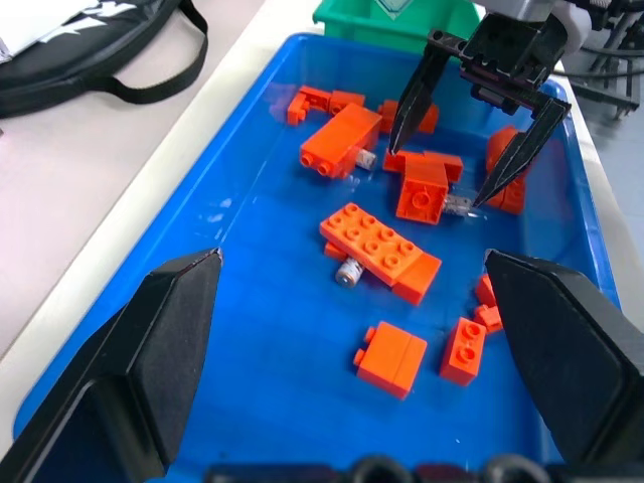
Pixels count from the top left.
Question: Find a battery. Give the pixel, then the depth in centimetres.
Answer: (x=458, y=204), 28.1 cm

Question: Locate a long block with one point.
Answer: (x=381, y=249)

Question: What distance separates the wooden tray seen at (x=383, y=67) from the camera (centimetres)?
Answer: The camera can't see the wooden tray from here.

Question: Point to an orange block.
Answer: (x=423, y=192)

